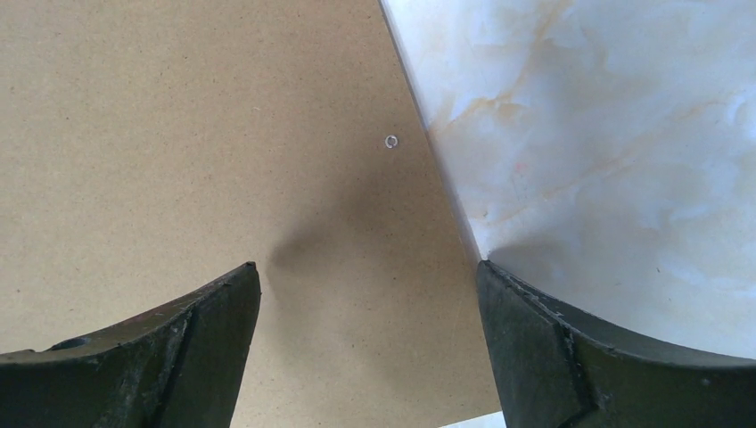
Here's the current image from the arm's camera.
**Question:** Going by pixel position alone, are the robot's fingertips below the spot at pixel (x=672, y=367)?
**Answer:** no

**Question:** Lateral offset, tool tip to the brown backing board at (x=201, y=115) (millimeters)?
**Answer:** left 71 millimeters

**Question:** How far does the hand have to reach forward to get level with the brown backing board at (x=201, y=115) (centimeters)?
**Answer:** ~5.6 centimeters

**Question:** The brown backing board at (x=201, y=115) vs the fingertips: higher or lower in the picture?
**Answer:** higher

